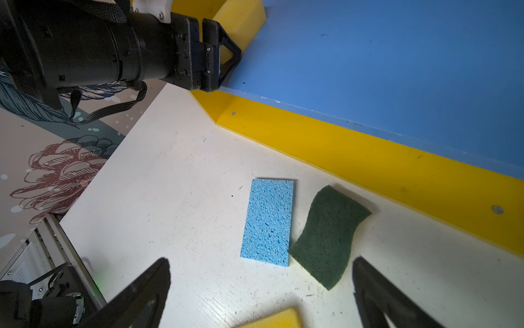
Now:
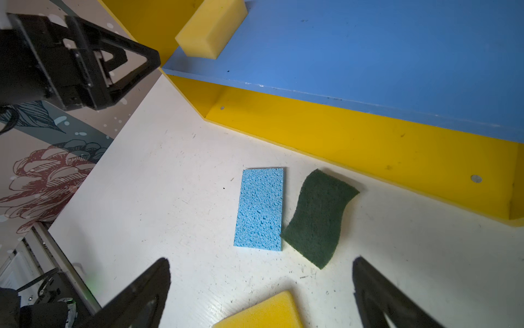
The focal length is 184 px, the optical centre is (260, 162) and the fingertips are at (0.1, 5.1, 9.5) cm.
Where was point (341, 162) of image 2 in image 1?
[354, 180]
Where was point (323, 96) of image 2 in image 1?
[342, 119]
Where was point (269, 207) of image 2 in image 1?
[277, 220]
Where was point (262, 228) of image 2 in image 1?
[270, 241]
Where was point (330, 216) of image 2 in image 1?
[340, 235]
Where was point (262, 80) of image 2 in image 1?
[279, 95]
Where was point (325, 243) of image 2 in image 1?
[334, 263]
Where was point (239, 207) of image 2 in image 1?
[247, 217]
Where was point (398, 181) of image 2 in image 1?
[412, 205]
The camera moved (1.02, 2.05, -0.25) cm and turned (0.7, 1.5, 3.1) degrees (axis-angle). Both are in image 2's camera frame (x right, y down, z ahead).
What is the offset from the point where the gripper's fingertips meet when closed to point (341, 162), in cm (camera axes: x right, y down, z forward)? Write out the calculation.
In image 1: (354, 180)
Lens distortion: small, but non-square pixels can throw off triangulation
Estimated depth ≈ 28.5 cm
Right of the camera = (x − centre x) × depth / focal length = (341 − 260) × 28.5 / 184 = 12.5 cm
Down from the camera = (y − centre y) × depth / focal length = (162 − 162) × 28.5 / 184 = 0.0 cm
From the fingertips = (right, down, depth) − fingertips = (12.5, 0.0, 28.5) − (0.1, 5.1, 9.5) = (12.4, -5.1, 19.0) cm
Would the fingertips close on that exact spot? no
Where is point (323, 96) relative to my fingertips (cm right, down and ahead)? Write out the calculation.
In image 1: (342, 119)
Lens distortion: small, but non-square pixels can throw off triangulation
Estimated depth ≈ 18.5 cm
Right of the camera ≈ 6.3 cm
Down from the camera ≈ -6.2 cm
From the fingertips = (right, down, depth) − fingertips = (6.3, -6.2, 18.5) − (0.1, 5.1, 9.5) = (6.2, -11.3, 9.0) cm
Would the fingertips close on that exact spot? no
